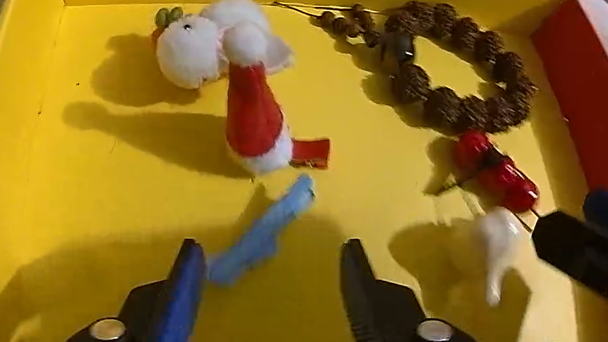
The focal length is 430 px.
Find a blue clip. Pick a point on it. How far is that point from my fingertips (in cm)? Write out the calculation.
Where the fingertips would meet: pixel (264, 255), depth ≈ 13.1 cm
Blue clip: pixel (263, 233), depth ≈ 16.6 cm
Ahead = object depth - fingertip depth = 16.6 - 13.1 = 3.5 cm
Right of the fingertips ≈ 0.0 cm
Down from the fingertips ≈ 0.0 cm
Distance = √(ahead² + right² + down²) = √(3.5² + 0.0² + 0.0²) = 3.5 cm
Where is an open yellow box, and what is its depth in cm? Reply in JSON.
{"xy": [0, 136], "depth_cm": 14.2}
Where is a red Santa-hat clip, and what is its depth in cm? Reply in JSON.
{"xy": [256, 122], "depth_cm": 15.4}
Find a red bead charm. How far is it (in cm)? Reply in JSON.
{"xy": [499, 171], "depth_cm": 18.8}
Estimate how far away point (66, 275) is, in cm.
15.6
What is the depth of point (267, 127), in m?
0.16
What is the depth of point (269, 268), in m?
0.17
